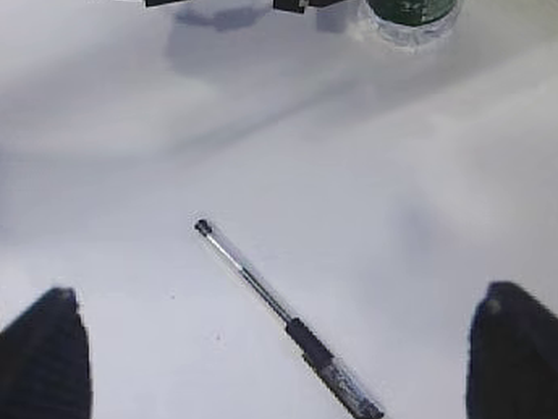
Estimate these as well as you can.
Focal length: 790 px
sensor-to-point (x=104, y=248) distance:
19.2 in.
point (x=393, y=258) to point (x=228, y=288) dist:
3.8 in.
point (x=405, y=68) depth estimate:
20.4 in.
farther from camera (point (x=393, y=258) vs point (x=193, y=18)):
Point (x=193, y=18).
point (x=228, y=288) distance to camera:
18.4 in.
dist point (x=405, y=68) to point (x=193, y=18):
6.1 in.
